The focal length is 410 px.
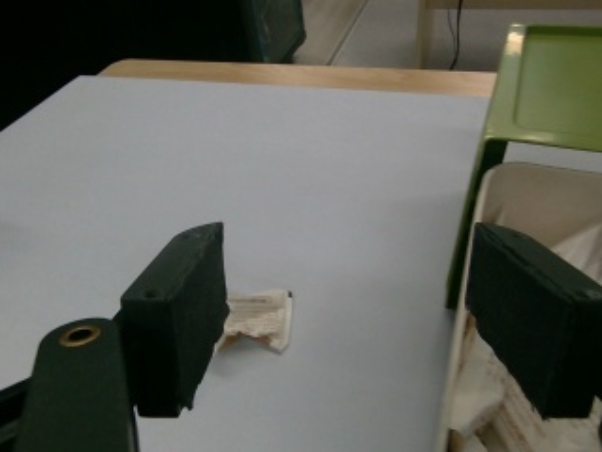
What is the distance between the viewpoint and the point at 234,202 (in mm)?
352

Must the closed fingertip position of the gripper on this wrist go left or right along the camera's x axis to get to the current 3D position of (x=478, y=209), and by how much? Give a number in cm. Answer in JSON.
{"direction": "right", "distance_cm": 5.5}

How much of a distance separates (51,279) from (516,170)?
0.324 metres

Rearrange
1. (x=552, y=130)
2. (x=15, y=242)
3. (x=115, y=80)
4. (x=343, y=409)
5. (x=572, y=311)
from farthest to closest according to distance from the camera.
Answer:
(x=115, y=80) > (x=15, y=242) > (x=343, y=409) > (x=552, y=130) > (x=572, y=311)

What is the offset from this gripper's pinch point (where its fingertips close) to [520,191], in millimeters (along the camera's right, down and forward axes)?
(81, -21, 59)

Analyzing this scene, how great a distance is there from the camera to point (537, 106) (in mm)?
177

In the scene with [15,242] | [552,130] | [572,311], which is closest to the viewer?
[572,311]

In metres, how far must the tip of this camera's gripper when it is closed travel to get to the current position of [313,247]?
0.193

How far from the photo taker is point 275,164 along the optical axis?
15.00 inches

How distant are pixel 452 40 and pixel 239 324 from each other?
2026mm

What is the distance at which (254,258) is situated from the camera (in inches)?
11.99

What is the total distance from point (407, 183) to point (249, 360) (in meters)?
0.191

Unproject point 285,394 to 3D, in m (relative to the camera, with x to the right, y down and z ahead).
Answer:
(-0.009, 0.095, 0.232)

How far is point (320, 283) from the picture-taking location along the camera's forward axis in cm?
28.2

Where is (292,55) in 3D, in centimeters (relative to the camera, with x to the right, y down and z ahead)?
(-3.9, -83.8, 200.7)

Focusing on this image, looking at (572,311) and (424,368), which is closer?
(572,311)

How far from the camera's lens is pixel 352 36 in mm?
2126

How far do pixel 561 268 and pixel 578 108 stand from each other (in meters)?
0.137

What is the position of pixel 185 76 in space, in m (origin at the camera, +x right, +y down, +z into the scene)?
(-0.159, -0.207, 0.569)

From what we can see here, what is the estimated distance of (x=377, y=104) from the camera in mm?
430

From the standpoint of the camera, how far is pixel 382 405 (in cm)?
22.0

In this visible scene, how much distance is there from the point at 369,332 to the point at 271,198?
0.147m

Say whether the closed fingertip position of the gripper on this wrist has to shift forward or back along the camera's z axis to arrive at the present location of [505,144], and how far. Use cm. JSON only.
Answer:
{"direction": "forward", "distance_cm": 5.0}

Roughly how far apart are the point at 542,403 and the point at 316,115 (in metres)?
0.389

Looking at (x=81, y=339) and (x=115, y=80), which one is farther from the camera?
(x=115, y=80)

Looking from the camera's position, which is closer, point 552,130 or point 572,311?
point 572,311

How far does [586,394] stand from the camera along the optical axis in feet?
0.224
